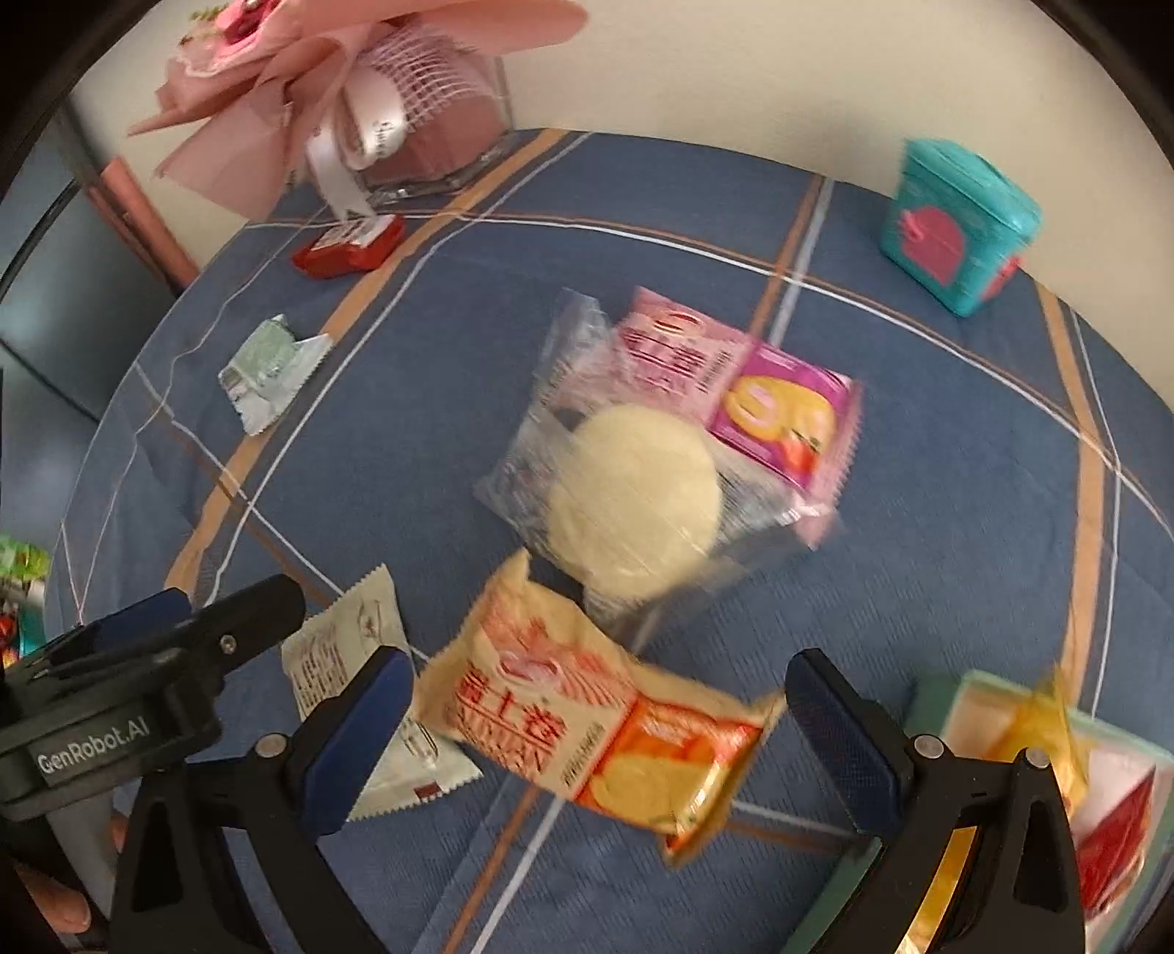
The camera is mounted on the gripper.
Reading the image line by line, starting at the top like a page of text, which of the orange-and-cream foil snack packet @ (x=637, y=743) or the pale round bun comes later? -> the orange-and-cream foil snack packet
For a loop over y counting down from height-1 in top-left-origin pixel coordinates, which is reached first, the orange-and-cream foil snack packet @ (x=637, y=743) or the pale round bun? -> the orange-and-cream foil snack packet
